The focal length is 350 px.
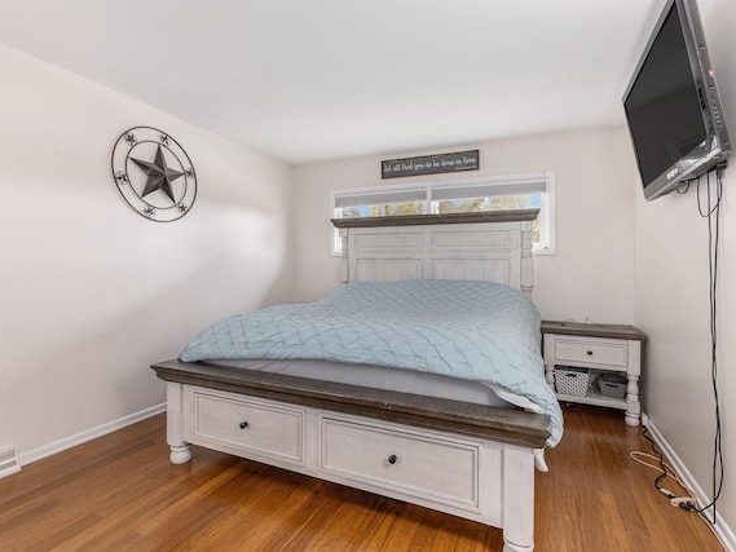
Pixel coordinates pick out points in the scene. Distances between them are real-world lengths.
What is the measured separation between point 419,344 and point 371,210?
2607mm

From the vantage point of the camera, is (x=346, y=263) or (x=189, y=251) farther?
(x=346, y=263)

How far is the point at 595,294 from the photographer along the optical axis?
3.00 m

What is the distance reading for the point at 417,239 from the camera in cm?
340

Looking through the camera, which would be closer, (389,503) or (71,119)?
(389,503)

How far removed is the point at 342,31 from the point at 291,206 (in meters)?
2.54

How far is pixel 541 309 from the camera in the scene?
3.18 meters

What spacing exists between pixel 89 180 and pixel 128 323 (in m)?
0.98

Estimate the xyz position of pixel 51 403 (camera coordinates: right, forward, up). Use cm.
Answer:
(-187, 213, -76)

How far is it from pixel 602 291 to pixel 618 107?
144 centimetres

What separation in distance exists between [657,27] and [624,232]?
6.17 feet

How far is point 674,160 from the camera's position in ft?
5.05

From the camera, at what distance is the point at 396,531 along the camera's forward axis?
1422 mm

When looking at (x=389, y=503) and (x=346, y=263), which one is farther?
(x=346, y=263)

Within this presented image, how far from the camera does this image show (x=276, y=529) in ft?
4.77

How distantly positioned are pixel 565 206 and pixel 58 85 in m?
3.74

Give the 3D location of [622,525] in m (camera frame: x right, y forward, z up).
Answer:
(1.04, 1.43, -1.02)

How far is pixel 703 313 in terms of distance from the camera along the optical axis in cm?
155

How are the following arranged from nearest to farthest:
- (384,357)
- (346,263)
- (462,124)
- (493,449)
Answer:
(493,449), (384,357), (462,124), (346,263)

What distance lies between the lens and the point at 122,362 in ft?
8.19

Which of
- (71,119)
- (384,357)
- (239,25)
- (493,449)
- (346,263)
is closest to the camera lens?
(493,449)

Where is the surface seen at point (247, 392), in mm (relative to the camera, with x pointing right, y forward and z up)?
(-570, 1703, -555)

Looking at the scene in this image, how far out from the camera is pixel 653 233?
2286mm
